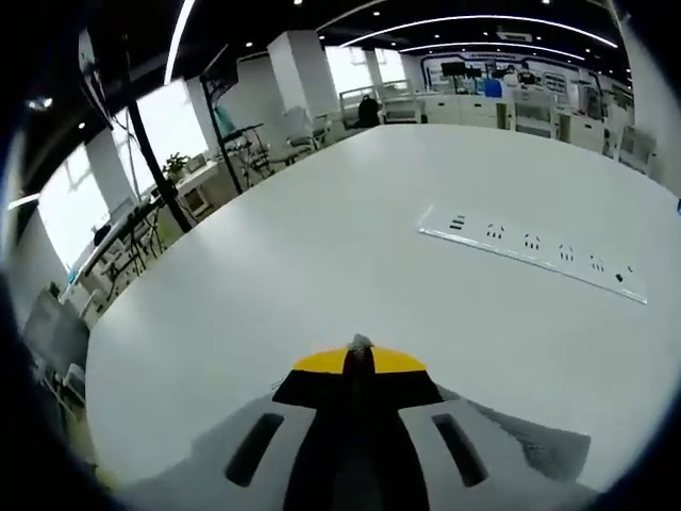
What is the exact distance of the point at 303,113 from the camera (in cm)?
270.4

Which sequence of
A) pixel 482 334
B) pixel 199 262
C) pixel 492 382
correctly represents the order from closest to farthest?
1. pixel 492 382
2. pixel 482 334
3. pixel 199 262

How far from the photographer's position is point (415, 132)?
605 mm

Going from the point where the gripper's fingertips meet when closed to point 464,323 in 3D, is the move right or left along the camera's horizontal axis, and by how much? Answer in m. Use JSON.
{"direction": "right", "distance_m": 0.067}

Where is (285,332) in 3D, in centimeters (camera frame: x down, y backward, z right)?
(6.8, -16.8, -5.4)

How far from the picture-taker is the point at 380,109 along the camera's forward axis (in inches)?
87.42

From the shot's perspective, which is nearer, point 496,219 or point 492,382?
point 492,382

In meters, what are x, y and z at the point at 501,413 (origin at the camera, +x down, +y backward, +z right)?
(0.095, -0.081, 0.086)

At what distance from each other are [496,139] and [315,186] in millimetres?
470

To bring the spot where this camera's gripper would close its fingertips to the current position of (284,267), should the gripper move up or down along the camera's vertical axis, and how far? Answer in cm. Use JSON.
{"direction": "up", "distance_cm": 3.5}

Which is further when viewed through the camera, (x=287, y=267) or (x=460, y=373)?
(x=287, y=267)

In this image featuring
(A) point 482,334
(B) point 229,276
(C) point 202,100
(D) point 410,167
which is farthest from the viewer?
(C) point 202,100

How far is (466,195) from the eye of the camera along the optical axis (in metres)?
0.266

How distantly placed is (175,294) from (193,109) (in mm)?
4708

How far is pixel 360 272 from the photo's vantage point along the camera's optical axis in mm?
203

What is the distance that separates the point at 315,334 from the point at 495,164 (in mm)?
395

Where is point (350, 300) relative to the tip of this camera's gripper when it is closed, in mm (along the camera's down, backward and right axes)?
(-13, -52, -13)

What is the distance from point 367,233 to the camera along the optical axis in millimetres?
247

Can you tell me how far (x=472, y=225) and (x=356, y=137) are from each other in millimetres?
595

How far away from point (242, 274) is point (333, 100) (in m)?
4.502

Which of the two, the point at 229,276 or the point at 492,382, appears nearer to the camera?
the point at 492,382

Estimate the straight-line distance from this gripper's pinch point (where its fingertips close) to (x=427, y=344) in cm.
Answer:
4.0

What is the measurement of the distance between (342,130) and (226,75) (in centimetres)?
205.6

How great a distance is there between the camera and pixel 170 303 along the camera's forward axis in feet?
0.752

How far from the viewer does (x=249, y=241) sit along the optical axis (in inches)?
11.87

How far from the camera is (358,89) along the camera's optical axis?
7.354ft

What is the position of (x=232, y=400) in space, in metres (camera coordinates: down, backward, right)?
(0.114, -0.123, -0.090)
